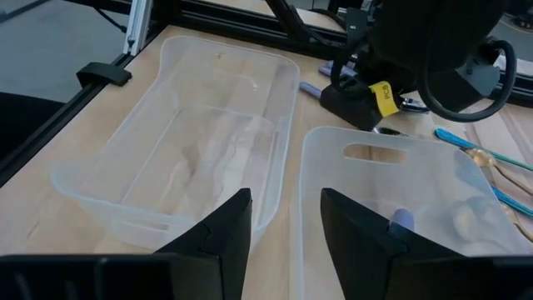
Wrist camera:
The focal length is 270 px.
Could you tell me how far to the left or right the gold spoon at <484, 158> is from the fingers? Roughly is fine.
Right 0.27 metres
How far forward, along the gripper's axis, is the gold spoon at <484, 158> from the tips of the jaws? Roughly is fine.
0.23 metres
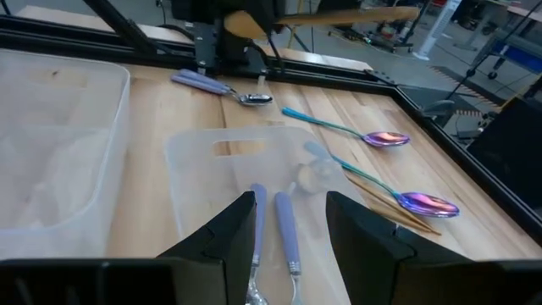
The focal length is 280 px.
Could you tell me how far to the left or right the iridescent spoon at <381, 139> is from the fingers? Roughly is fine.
Right 0.17 metres
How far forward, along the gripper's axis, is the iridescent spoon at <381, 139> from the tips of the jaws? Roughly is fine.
0.33 metres
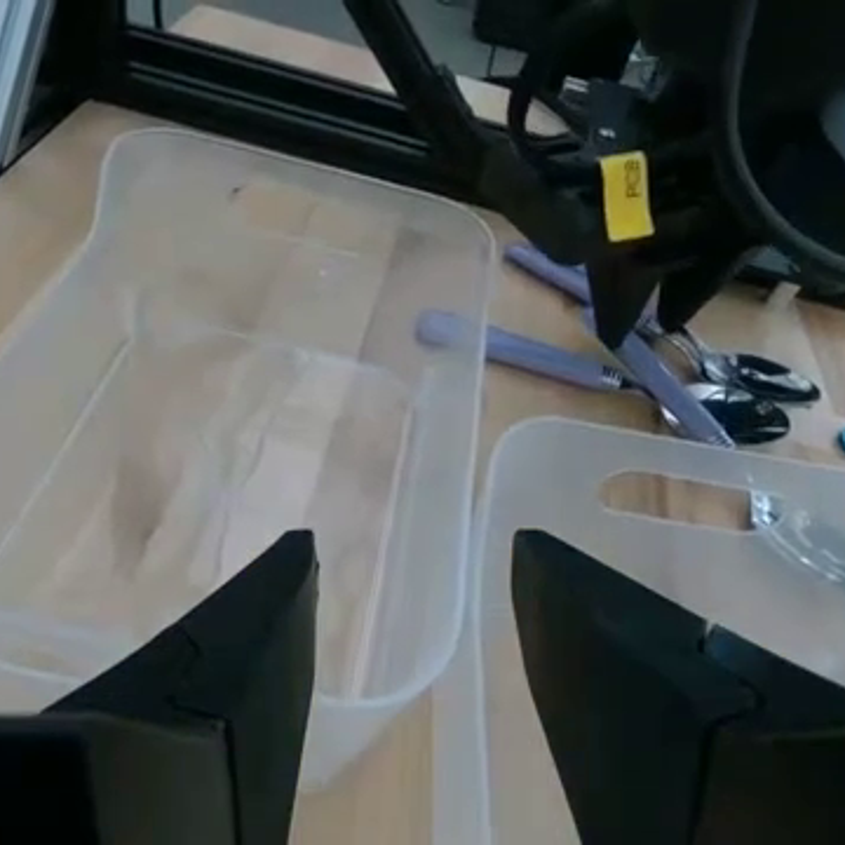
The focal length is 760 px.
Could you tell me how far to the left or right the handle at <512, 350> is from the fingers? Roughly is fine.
Right 0.06 metres
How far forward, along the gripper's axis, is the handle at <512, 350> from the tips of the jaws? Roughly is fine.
0.25 metres
